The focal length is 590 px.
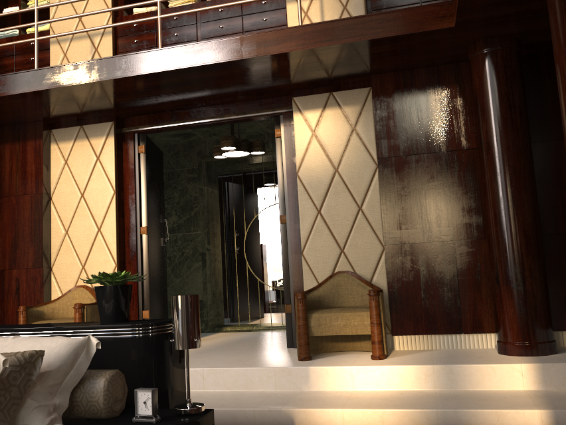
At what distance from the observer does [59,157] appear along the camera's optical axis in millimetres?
4851

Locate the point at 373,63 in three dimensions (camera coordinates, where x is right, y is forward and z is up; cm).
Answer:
(61, 399, 101)

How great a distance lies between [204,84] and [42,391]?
2.79 metres

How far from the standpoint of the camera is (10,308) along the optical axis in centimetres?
472

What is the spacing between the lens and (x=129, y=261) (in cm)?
476

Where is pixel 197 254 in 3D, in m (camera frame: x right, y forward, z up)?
(-0.90, 6.19, -0.44)

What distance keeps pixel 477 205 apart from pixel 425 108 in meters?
0.75

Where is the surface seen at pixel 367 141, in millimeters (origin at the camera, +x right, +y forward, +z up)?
(611, 4271, 509)

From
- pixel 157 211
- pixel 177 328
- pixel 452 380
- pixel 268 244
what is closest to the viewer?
pixel 177 328

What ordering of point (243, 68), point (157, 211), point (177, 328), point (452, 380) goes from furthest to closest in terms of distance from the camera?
1. point (157, 211)
2. point (243, 68)
3. point (452, 380)
4. point (177, 328)

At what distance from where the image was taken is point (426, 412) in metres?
2.87

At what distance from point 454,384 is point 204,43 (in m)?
2.57

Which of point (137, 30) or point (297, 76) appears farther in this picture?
point (137, 30)

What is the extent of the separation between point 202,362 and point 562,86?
292 centimetres

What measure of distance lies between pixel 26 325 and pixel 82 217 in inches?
96.2

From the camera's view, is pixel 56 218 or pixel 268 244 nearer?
pixel 56 218

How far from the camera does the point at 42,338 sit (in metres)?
1.99

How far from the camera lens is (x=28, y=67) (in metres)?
5.09

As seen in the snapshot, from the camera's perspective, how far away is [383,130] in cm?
416

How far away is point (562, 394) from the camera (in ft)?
10.1

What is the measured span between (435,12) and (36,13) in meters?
2.81

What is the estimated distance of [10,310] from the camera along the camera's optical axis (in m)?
4.72

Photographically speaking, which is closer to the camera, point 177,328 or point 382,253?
point 177,328
